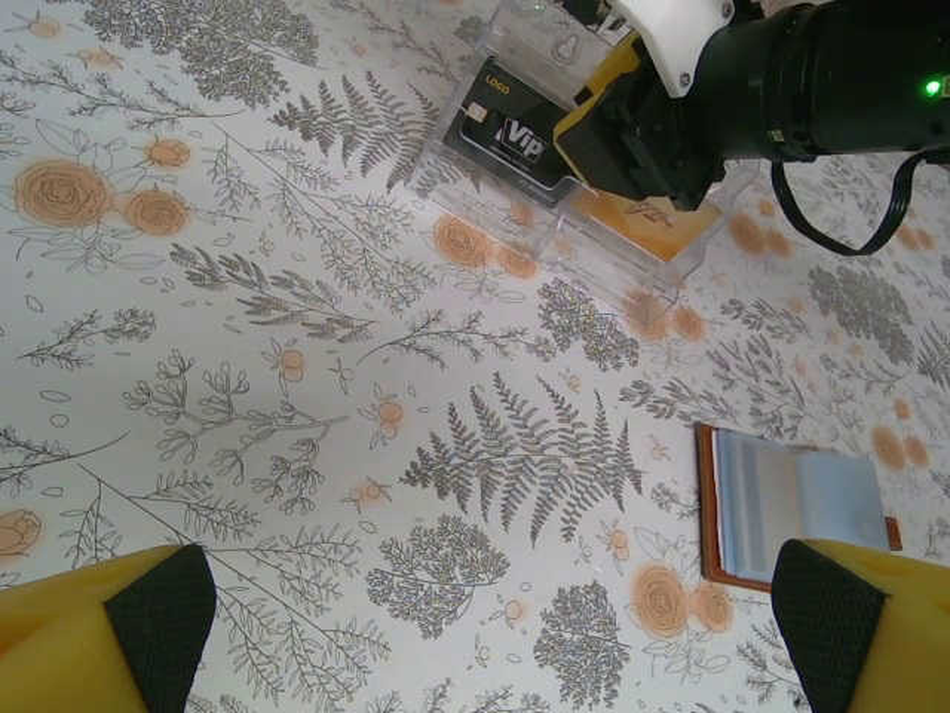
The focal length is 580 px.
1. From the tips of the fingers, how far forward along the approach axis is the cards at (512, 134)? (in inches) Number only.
12.4
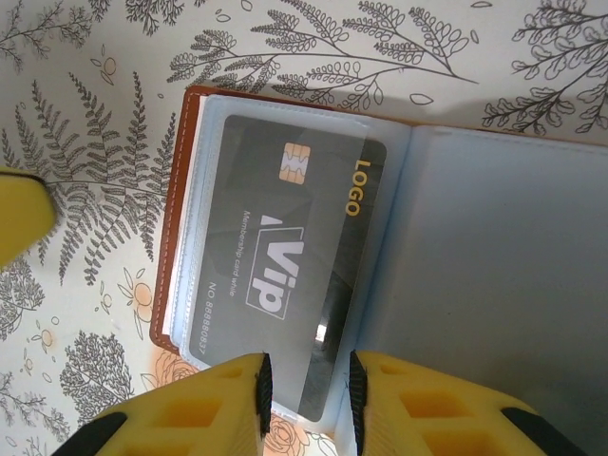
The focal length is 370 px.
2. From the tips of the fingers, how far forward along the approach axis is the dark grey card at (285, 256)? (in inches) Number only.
1.1
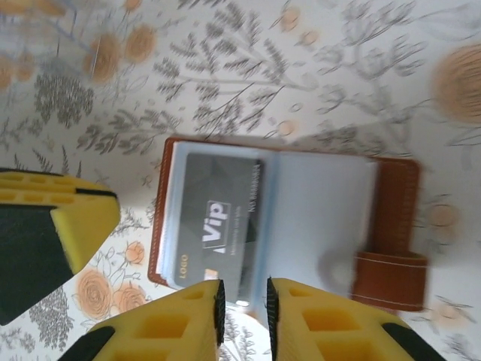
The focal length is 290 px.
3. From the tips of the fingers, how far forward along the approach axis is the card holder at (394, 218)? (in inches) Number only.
2.1
